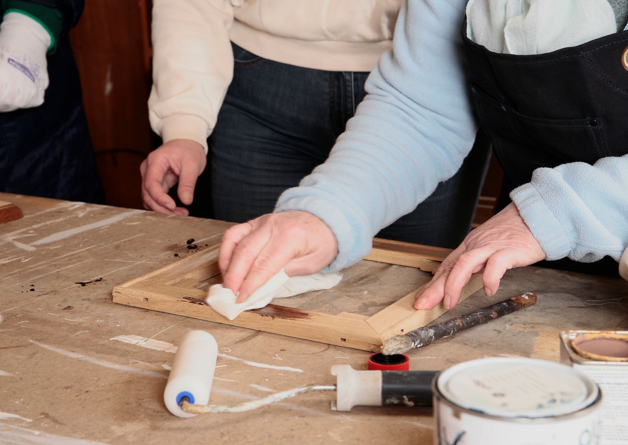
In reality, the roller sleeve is 35 millimetres wide.
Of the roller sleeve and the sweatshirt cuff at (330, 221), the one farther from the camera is the sweatshirt cuff.
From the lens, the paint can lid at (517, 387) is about 567 millimetres away.
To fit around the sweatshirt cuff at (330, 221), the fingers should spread 87 millimetres.
